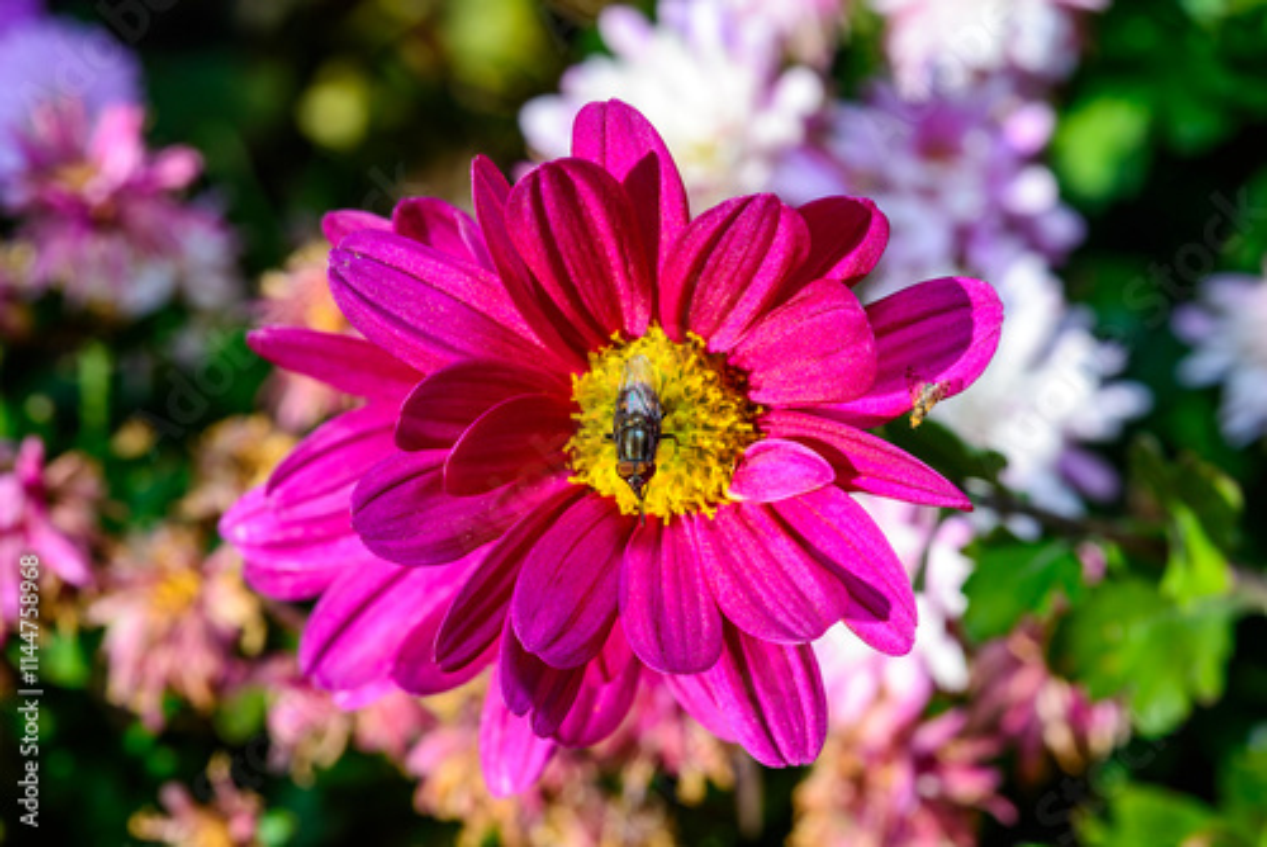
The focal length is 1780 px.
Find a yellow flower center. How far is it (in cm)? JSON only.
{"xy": [682, 424], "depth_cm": 11.7}
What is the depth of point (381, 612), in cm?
11.8
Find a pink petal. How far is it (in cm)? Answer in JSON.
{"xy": [434, 513], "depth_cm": 11.1}
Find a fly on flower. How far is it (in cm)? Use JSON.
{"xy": [637, 427], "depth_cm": 11.3}
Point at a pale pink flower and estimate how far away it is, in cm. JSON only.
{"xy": [173, 622], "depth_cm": 16.9}
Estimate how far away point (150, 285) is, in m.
0.20
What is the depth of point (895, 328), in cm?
11.0
